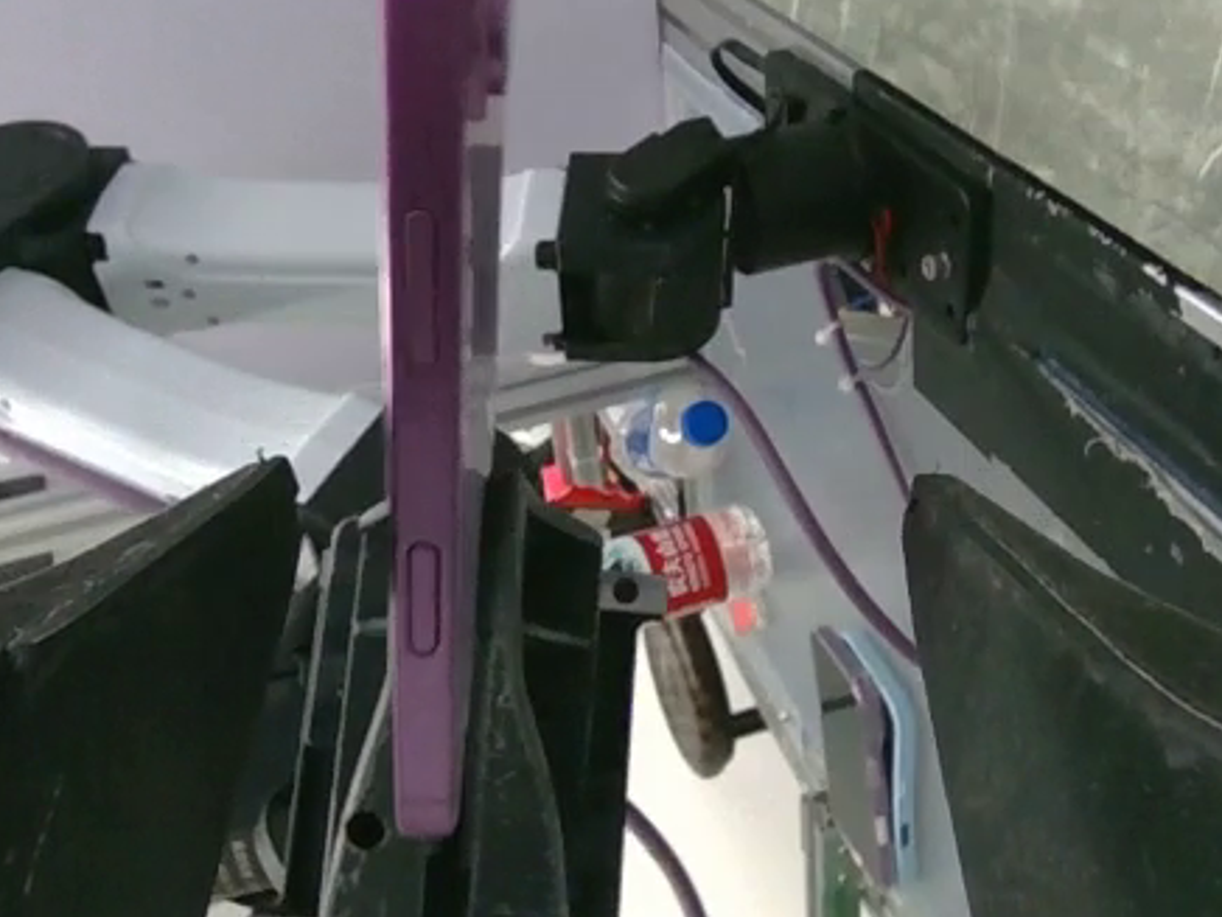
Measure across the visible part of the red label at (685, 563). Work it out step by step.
True size ≈ 6.1 cm
Edges: (666, 524), (706, 604)
Size in pixels = sqrt((706 - 666)^2 + (604 - 524)^2) = 89 px
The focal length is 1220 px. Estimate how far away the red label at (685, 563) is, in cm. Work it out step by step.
Depth = focal length * true size / size in pixels = 1220 * 6.1 / 89 = 83.6 cm
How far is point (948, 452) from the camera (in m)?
0.540
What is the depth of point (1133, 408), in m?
0.400
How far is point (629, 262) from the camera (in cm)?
48.5
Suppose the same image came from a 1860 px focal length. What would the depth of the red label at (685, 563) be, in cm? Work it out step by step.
Depth = focal length * true size / size in pixels = 1860 * 6.1 / 89 = 127.5 cm
